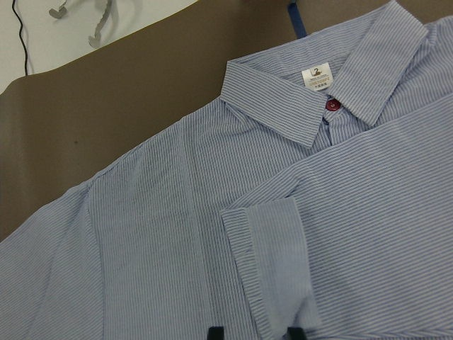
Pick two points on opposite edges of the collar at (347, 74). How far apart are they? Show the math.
Physical size ≈ 15.9 cm
Edge pixels: (244, 113), (416, 49)
Size in pixels = sqrt((416 - 244)^2 + (113 - 49)^2) = 184 px
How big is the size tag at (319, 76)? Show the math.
Physical size ≈ 2.6 cm
Edge pixels: (304, 82), (331, 73)
Size in pixels = sqrt((331 - 304)^2 + (82 - 73)^2) = 28 px
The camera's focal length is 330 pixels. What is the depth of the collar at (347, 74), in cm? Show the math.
Depth = focal length * physical size / size in pixels = 330 * 15.9 / 184 = 28.5 cm
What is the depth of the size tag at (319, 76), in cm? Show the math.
Depth = focal length * physical size / size in pixels = 330 * 2.6 / 28 = 30.6 cm
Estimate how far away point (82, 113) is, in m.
0.387
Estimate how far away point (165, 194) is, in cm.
32.4
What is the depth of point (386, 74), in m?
0.287
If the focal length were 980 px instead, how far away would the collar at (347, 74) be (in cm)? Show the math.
Depth = focal length * physical size / size in pixels = 980 * 15.9 / 184 = 84.7 cm
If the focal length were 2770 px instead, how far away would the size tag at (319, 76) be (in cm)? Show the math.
Depth = focal length * physical size / size in pixels = 2770 * 2.6 / 28 = 257.2 cm
